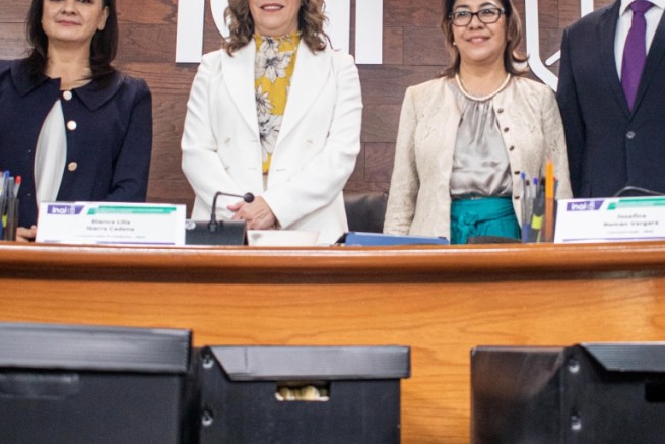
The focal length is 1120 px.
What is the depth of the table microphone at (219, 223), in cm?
197.4
